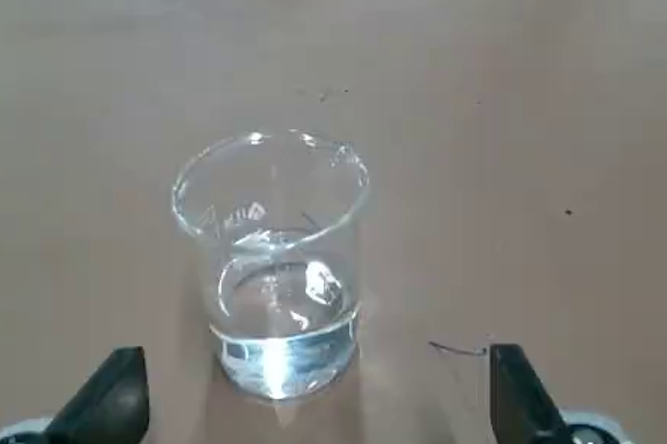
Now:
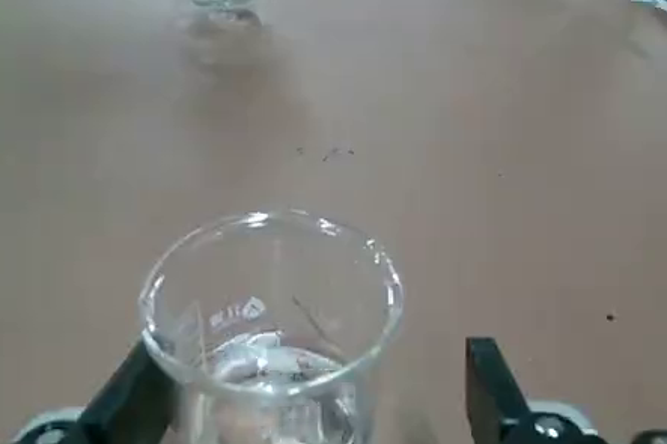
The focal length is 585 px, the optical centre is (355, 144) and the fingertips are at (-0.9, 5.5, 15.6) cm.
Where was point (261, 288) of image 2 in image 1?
[263, 196]
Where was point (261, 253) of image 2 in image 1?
[261, 168]
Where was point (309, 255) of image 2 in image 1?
[299, 168]
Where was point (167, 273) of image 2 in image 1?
[191, 179]
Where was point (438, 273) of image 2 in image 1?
[423, 189]
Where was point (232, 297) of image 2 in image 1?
[239, 201]
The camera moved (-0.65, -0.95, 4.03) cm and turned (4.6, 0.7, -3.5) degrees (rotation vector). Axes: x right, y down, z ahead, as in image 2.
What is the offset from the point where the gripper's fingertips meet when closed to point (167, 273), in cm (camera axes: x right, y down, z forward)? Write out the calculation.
Match in image 1: (191, 179)
Lens distortion: small
With the camera's turn undone = (191, 179) rotated by (-4.6, -0.7, 3.5) degrees = (179, 216)
Parallax in y = 216 - 273 = -57 px
Pixels from centre = 216 - 144 = 72 px
Depth = (focal length * move down - pixels from centre * move ahead) / parallax = (585 * (-0.95) - 72 * 4.03) / (-57) = (-555.75 - 290.16) / (-57) = -845.91 / (-57) = 14.8 cm
Right of the camera = (x - centre x) * depth / focal length = (167 - 355) * 14.8 / 585 = -4.8 cm
Down from the camera = (y - centre y) * depth / focal length = (273 - 144) * 14.8 / 585 = 3.3 cm
From the fingertips = (right, down, depth) - fingertips = (-4.8, 3.3, 14.8) - (-0.9, 5.5, 15.6) = (-3.9, -2.2, -0.8) cm
Between the fingers? no
